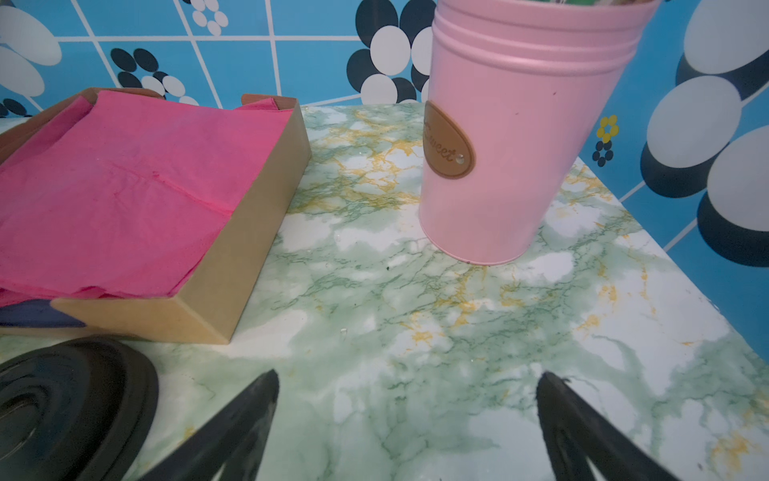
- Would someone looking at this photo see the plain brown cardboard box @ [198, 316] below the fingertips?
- no
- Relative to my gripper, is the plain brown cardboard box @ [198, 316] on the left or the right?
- left
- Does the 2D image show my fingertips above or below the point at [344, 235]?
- below
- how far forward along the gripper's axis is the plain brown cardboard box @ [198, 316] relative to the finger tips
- ~50 millimeters
